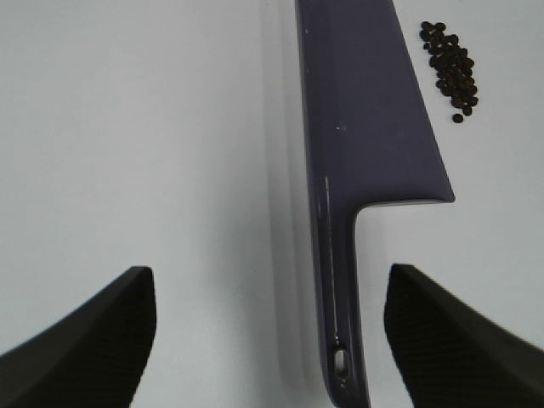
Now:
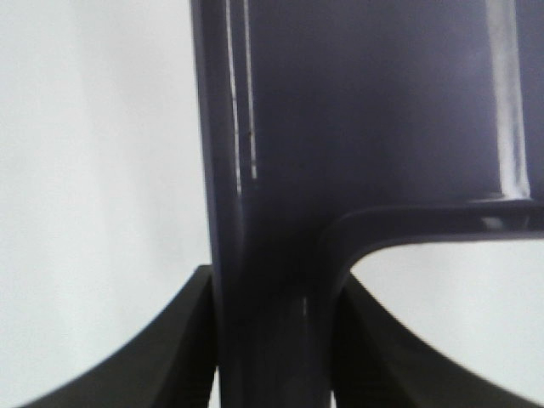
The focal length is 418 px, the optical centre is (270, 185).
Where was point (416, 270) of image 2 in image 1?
[428, 237]
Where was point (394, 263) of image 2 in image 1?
[413, 232]
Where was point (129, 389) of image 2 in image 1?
on the gripper
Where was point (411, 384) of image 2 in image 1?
on the gripper
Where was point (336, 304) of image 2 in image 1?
on the gripper
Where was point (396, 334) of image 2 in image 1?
on the gripper
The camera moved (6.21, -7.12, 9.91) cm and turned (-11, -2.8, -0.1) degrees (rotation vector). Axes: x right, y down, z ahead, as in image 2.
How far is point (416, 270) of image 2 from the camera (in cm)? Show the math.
Match in image 1: (428, 237)
Lens distortion: small
Without the rotation = (428, 237) rotated by (11, 2.8, 0.1) degrees = (451, 157)
Shift in y = 157 - 270 = -113 px
Pixels from centre = 157 - 185 = -28 px
Depth = (focal length · move down - pixels from centre · move ahead) / shift = (418 · (-7.12) - (-28) · 9.91) / (-113) = (-2976.16 - (-277.48)) / (-113) = -2698.68 / (-113) = 23.9 cm
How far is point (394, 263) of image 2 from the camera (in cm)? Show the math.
Match in image 1: (413, 232)
Lens distortion: small
Without the rotation = (413, 232) rotated by (11, 2.8, 0.1) degrees = (436, 152)
Shift in y = 152 - 263 = -111 px
Pixels from centre = 152 - 185 = -33 px
Depth = (focal length · move down - pixels from centre · move ahead) / shift = (418 · (-7.12) - (-33) · 9.91) / (-111) = (-2976.16 - (-327.03)) / (-111) = -2649.13 / (-111) = 23.9 cm
